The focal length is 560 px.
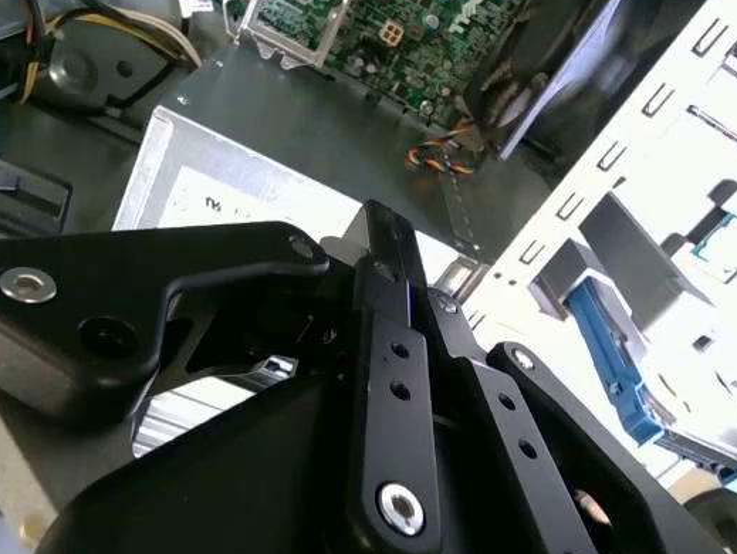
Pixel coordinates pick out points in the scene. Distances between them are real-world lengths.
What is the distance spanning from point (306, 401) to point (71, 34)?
1.086 feet

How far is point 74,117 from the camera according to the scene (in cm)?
34.6

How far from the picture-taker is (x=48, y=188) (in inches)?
8.60

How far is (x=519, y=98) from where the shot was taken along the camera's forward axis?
213mm

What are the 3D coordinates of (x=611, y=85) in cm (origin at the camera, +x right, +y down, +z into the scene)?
(8.4, -6.6, 19.2)

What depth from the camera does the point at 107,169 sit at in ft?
1.11

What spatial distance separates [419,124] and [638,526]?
0.29 meters

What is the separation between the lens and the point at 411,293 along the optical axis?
0.13 m

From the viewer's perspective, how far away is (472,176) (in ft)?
0.95

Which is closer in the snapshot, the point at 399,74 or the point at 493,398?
the point at 493,398

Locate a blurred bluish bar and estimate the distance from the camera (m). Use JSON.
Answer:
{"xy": [585, 49], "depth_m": 0.186}

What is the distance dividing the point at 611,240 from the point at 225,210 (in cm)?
23.2

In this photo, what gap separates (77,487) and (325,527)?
2.7cm

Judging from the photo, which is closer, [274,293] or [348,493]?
[348,493]

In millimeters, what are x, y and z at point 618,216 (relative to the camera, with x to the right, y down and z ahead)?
(151, -37, 339)

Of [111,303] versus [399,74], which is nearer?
[111,303]

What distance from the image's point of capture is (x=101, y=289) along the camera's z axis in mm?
75

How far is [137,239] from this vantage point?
0.293 ft
